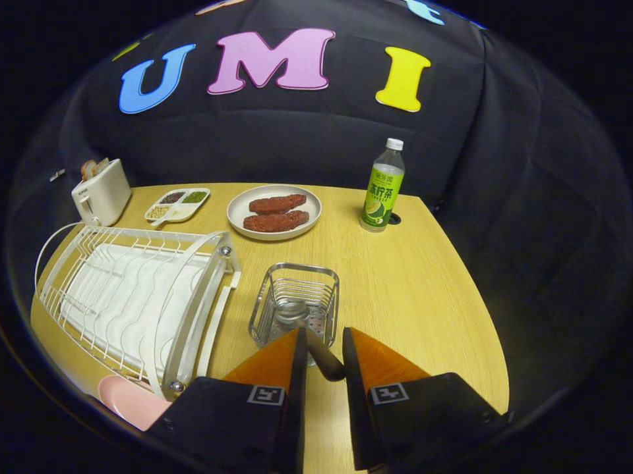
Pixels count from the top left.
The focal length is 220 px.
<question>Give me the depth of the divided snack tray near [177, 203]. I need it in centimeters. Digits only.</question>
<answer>43.5</answer>
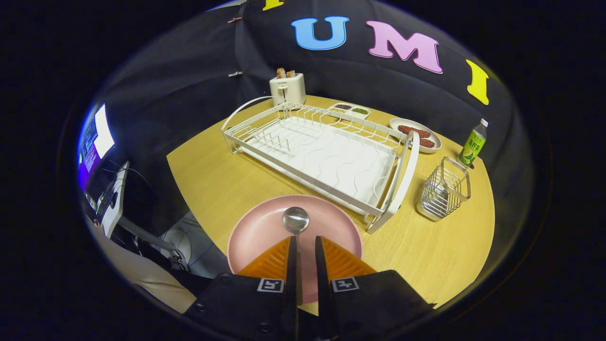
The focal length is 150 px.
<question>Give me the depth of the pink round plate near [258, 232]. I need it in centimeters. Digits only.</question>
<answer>22.4</answer>
